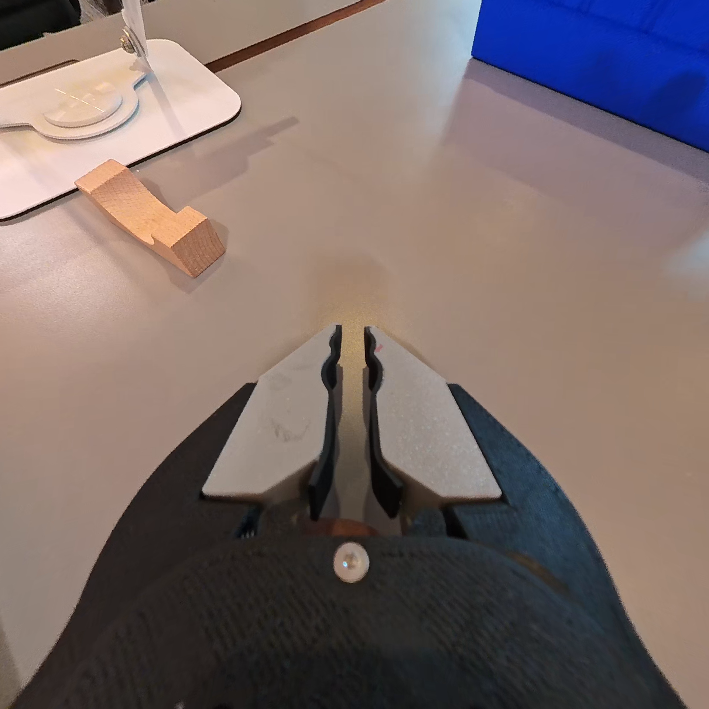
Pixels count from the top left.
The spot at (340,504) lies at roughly 0.14 meters from the camera.
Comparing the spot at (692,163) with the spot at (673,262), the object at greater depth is the spot at (692,163).
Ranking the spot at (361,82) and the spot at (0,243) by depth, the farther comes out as the spot at (361,82).
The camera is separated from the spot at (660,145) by 0.25 meters.
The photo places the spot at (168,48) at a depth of 0.30 meters.
